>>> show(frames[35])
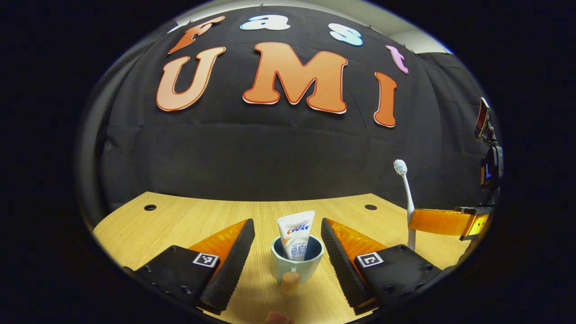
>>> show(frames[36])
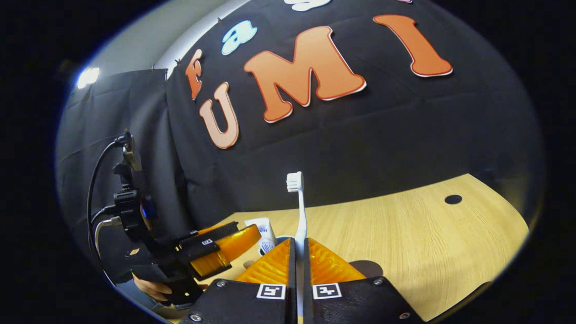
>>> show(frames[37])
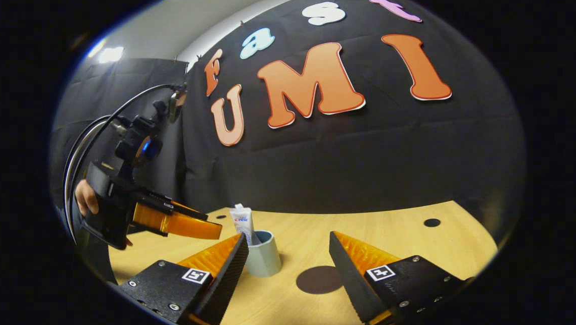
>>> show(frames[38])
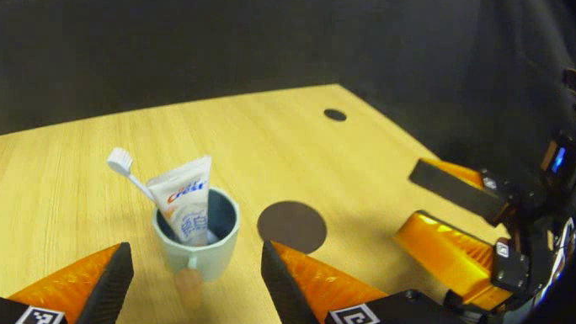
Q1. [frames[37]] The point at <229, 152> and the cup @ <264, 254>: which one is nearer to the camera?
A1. The cup @ <264, 254>, by the look of it.

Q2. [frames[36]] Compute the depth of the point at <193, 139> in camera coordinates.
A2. I'd say 0.838 m.

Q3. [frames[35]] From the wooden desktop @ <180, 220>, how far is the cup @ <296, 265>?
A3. I'd say 0.403 m.

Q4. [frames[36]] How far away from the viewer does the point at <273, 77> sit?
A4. 0.508 m, roughly.

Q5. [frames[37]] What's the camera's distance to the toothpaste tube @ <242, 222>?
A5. The toothpaste tube @ <242, 222> sits about 0.270 m away.

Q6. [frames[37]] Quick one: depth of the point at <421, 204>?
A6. The camera is 0.373 m from the point at <421, 204>.

